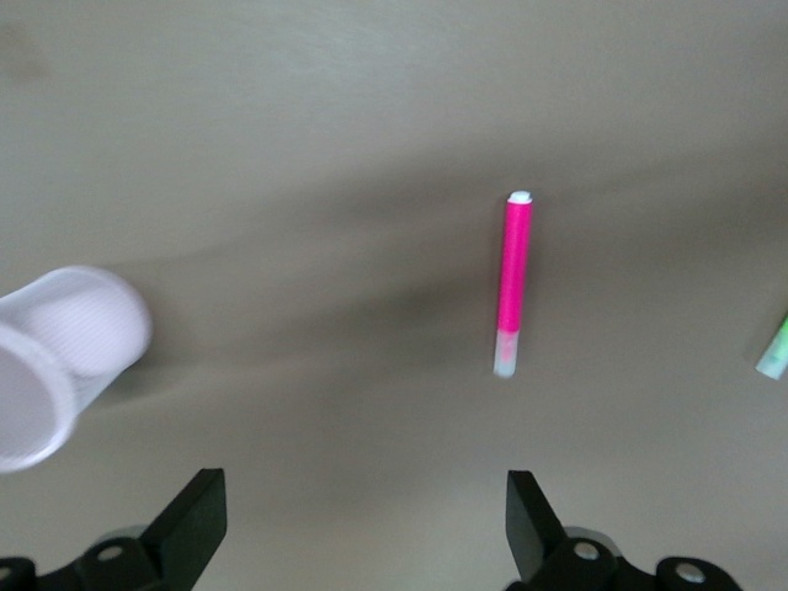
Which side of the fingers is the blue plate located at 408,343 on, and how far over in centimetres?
no blue plate in this image
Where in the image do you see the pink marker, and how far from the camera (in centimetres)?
515,283, 32 cm
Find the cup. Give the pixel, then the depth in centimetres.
62,363, 25 cm
